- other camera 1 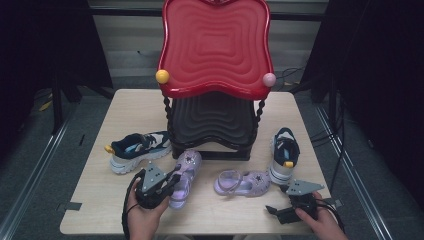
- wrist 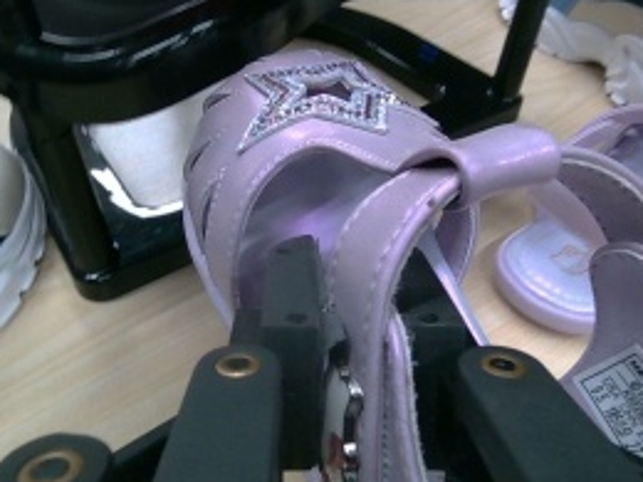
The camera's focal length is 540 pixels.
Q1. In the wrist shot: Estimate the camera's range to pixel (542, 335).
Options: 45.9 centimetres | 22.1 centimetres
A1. 22.1 centimetres

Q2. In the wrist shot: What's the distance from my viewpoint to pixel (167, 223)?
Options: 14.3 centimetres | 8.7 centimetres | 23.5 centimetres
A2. 23.5 centimetres

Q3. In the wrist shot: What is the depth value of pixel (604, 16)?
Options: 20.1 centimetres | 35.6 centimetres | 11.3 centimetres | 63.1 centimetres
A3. 35.6 centimetres

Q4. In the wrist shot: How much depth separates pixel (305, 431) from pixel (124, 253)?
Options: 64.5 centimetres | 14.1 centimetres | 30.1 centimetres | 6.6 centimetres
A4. 14.1 centimetres

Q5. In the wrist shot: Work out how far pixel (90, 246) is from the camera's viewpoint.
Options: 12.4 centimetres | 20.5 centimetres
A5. 20.5 centimetres

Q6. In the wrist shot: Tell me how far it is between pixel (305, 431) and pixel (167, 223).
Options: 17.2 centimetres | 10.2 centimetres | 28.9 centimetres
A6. 17.2 centimetres

